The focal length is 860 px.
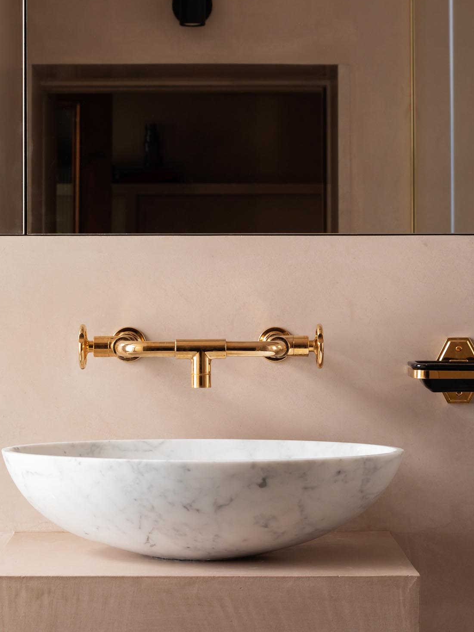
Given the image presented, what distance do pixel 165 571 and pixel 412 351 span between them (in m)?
0.51

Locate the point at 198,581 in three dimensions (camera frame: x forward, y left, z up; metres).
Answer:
(0.95, 0.04, -0.29)

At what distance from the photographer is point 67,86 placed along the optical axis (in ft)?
4.25

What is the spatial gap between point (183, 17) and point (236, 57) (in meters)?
0.10

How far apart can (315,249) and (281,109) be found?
0.72ft

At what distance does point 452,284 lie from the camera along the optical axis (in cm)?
128

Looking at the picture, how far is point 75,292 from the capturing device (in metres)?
1.26

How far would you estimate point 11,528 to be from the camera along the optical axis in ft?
4.06

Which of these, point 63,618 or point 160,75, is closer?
point 63,618

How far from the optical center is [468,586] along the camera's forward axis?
49.4 inches

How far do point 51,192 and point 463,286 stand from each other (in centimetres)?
62

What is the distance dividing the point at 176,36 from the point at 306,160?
0.27m

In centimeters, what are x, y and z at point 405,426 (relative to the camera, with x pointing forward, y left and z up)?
(127, -25, -16)

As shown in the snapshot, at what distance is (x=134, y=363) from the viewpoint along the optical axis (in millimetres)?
1257

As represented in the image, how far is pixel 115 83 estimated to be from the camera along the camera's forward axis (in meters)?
1.30

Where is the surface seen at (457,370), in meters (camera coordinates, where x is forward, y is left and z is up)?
(1.18, -0.30, -0.07)

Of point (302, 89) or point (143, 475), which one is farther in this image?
point (302, 89)

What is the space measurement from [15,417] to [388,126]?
697 millimetres

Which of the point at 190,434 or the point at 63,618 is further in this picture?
the point at 190,434

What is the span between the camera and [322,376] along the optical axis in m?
1.26

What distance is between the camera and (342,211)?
129 centimetres
